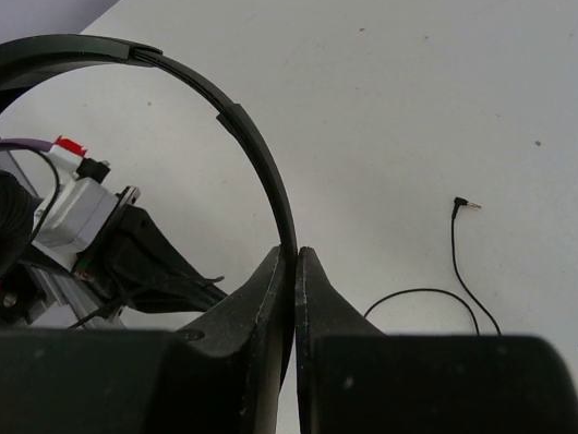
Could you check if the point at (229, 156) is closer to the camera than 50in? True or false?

True

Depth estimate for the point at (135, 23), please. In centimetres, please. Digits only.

73.5

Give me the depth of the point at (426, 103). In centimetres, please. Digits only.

52.0

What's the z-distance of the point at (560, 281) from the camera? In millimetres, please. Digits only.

402

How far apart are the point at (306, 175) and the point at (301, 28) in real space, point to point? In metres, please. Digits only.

0.248

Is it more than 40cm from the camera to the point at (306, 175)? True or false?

True

